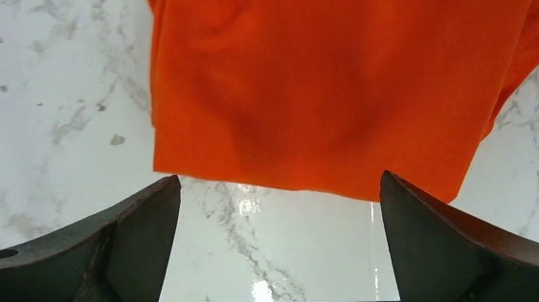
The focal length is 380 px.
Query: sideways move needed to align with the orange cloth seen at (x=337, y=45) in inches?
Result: right 1.2 in
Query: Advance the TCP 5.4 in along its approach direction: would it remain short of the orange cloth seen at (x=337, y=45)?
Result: no
